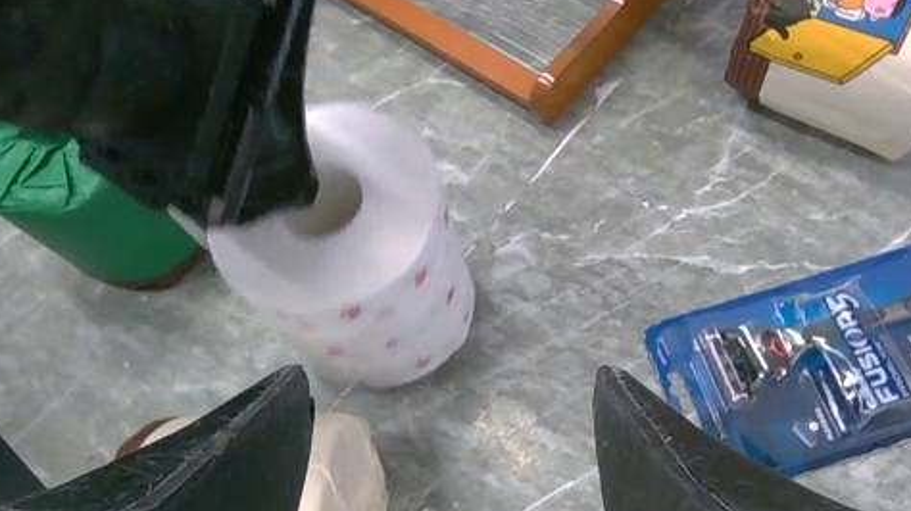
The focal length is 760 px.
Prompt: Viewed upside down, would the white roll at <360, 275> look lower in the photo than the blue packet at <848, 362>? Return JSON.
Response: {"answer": "yes"}

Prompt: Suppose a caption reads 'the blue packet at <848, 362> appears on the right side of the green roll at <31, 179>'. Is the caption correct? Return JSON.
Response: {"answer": "yes"}

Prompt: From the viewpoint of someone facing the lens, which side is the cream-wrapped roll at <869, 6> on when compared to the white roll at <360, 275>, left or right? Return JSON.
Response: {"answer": "left"}

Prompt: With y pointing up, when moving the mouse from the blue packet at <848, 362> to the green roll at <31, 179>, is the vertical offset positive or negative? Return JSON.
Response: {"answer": "positive"}

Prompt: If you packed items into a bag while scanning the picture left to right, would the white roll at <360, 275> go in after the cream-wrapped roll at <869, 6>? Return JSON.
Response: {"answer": "no"}

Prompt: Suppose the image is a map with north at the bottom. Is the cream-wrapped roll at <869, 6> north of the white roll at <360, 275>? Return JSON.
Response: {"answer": "no"}

